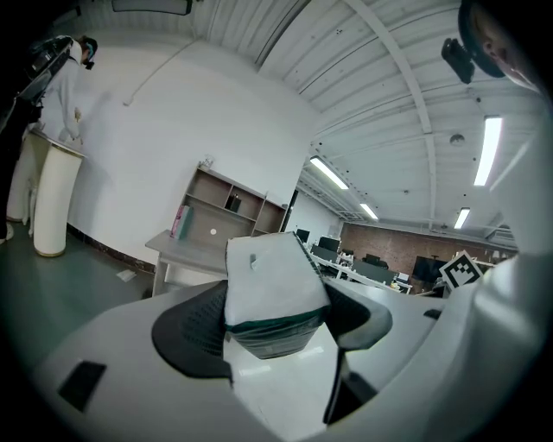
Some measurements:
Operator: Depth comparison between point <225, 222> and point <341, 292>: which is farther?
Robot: point <225, 222>
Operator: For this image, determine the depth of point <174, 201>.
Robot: 0.882 m
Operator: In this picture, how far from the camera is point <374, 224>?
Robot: 4.509 m
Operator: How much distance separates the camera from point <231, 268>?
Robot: 0.100 m
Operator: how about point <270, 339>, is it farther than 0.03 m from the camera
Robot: yes
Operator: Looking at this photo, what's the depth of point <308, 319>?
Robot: 0.079 m
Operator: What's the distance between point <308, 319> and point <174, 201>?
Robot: 1.172 m
